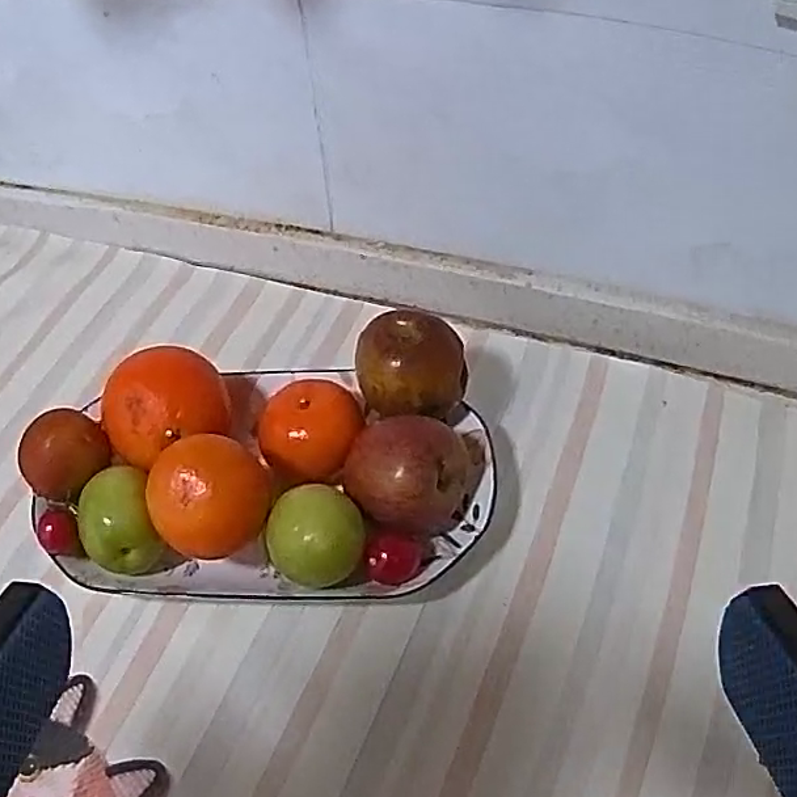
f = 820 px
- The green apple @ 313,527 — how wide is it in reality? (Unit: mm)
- roughly 49 mm
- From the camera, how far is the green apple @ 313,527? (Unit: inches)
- roughly 15.4 in
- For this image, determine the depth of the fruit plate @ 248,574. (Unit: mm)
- roughly 431 mm
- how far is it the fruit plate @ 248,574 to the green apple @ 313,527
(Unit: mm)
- roughly 67 mm
